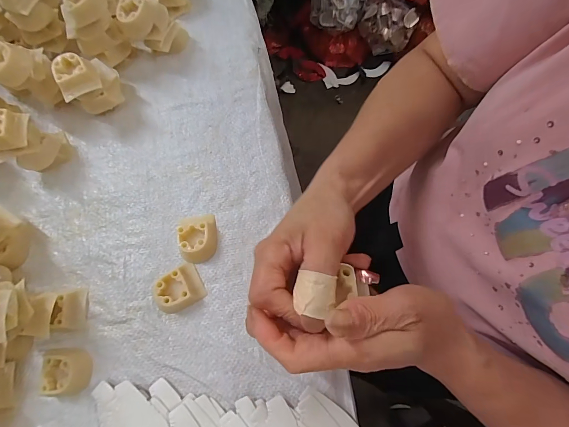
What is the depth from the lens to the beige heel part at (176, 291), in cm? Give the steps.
Opposite edges: (155, 302), (201, 278)
True size across the view ≈ 4.8 cm
Size in the image = √((201 - 155)² + (302 - 278)²) = 52 px
Focal length ≈ 320 px
Depth = focal length × true size / size in the image = 320 × 4.8 / 52 = 29.5 cm
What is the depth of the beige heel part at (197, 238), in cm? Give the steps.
Opposite edges: (197, 216), (197, 263)
True size across the view ≈ 4.7 cm
Size in the image = 263 - 216 = 47 px
Depth = focal length × true size / size in the image = 320 × 4.7 / 47 = 32.0 cm
